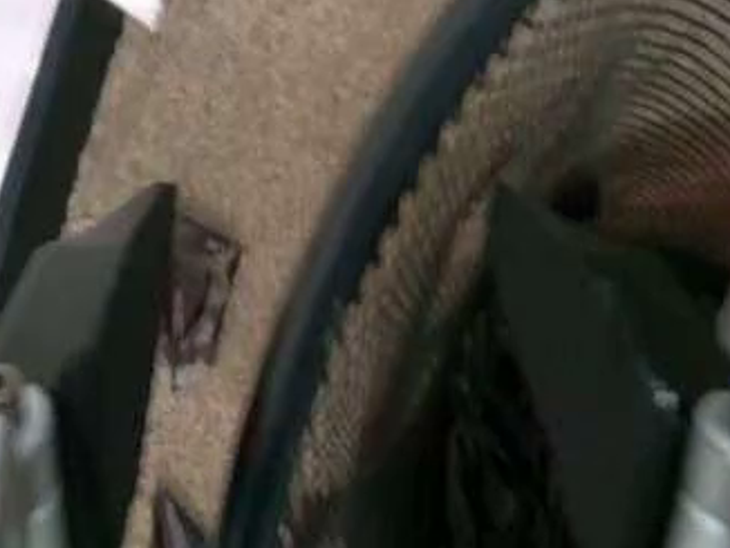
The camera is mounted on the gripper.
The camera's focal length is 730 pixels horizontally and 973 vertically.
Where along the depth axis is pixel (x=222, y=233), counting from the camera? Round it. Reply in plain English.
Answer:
Depth: 0.36 meters.
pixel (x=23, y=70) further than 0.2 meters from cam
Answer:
yes
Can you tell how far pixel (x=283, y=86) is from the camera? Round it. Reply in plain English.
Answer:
It's 0.37 meters away.
